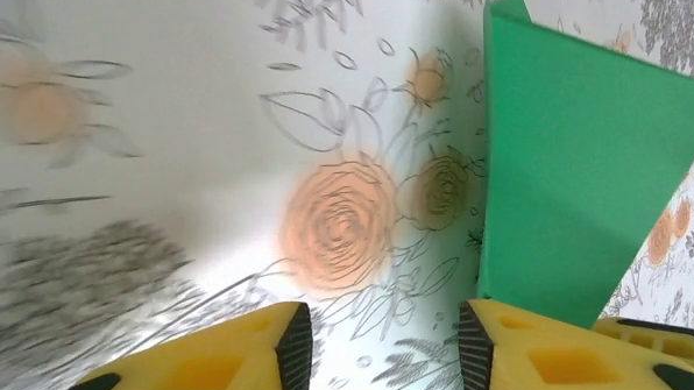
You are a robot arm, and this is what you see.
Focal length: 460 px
[request] Please state the horizontal and vertical adjustment that aligns the gripper's axis with the paper plane at (582,167).
[reply] Right by 0.063 metres, up by 0.006 metres
[request] Would moving the gripper 0.02 metres in its pointing direction leave it still before the paper plane at (582,167)? True or false?
[reply] True
